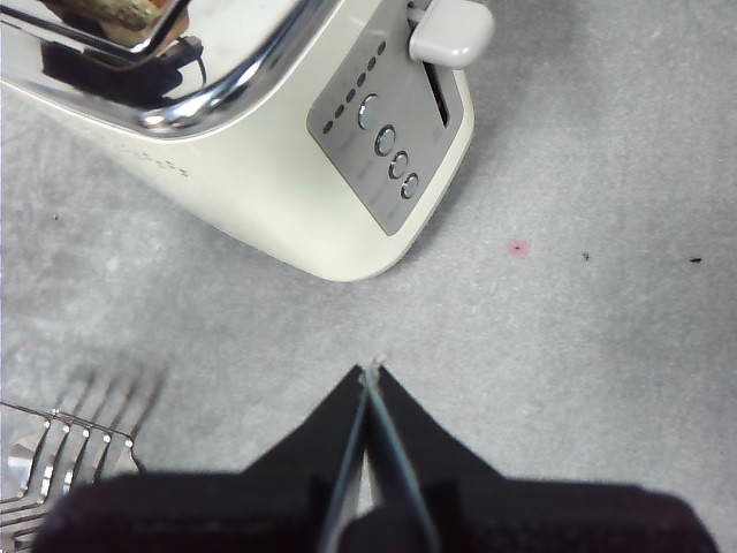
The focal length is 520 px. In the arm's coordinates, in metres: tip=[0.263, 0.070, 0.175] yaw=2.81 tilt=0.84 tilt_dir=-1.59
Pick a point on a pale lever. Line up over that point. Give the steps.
Pale lever: pixel (451, 29)
Where the gripper would land: (474, 442)
Offset right in the picture ~ 0.022 m (measured parallel to the ground, though from here the point appears left of the landing spot)
Offset up in the picture ~ 0.135 m
Picture right, in the arm's axes = (cos(yaw), sin(yaw)) = (cos(2.81), sin(2.81)) = (-0.946, 0.326)
Picture up, in the arm's axes = (-sin(yaw), cos(yaw)) = (-0.326, -0.946)
Move = offset right * picture right + offset up * picture up = 0.022 * (-0.946, 0.326) + 0.135 * (-0.326, -0.946) = (-0.065, -0.121) m
Goal = tip + move = (0.263, 0.070) + (-0.065, -0.121) = (0.198, -0.051) m
Length of the move = sqrt((-0.065)**2 + (-0.121)**2) = 0.137 m
Lined up before the move (within 0.02 m)? 0.137 >= 0.02, so no
